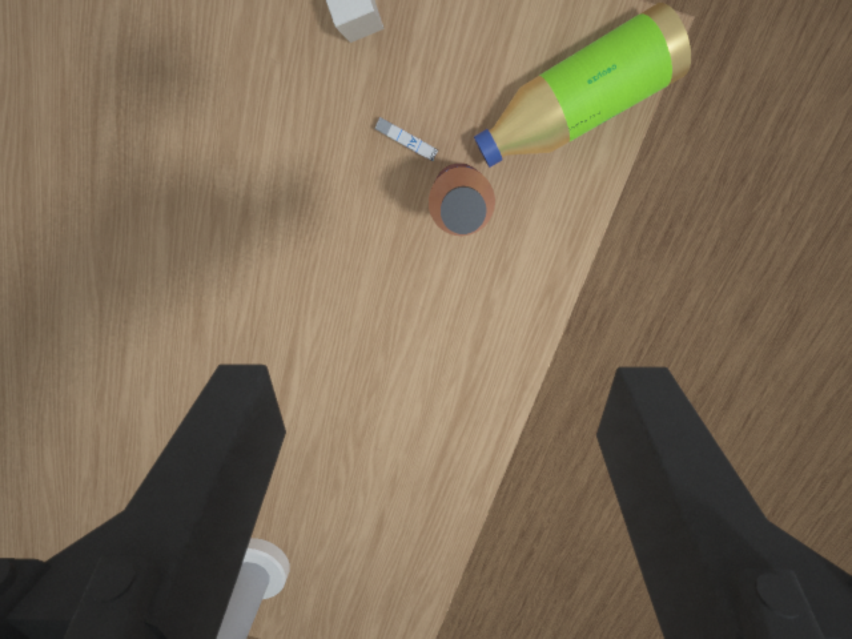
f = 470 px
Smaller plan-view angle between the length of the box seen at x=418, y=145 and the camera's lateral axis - 28 deg
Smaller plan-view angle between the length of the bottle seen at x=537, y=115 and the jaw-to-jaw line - 29 deg
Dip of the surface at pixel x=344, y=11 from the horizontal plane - 0 deg
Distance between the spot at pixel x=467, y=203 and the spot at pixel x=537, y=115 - 13.0cm
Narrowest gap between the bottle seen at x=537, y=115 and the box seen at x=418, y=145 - 3.4cm
